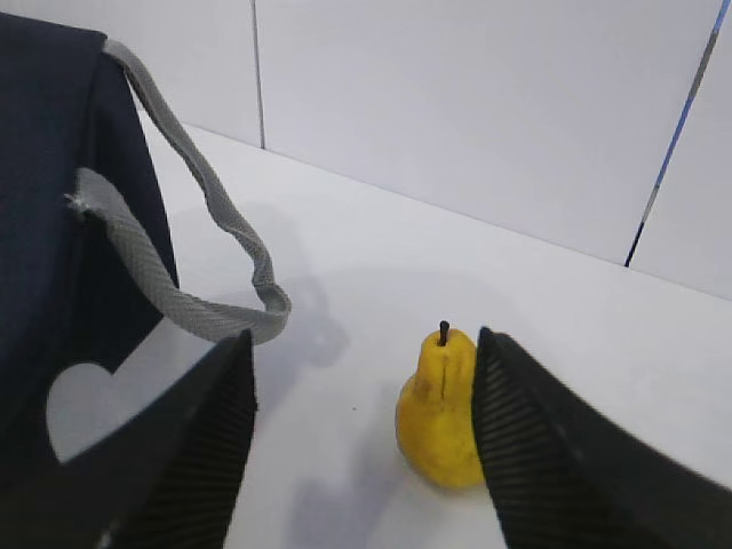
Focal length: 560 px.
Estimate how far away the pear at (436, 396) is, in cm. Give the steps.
True size ~ 8.1 cm
Endpoints: (432, 334), (442, 488)
Size in the image = sqrt((442 - 432)**2 + (488 - 334)**2) = 154 px
Distance = focal length * true size / size in the image = 560 * 8.1 / 154 = 29.5 cm
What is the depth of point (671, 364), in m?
0.38
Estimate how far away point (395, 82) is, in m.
0.53
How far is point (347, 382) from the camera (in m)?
0.36
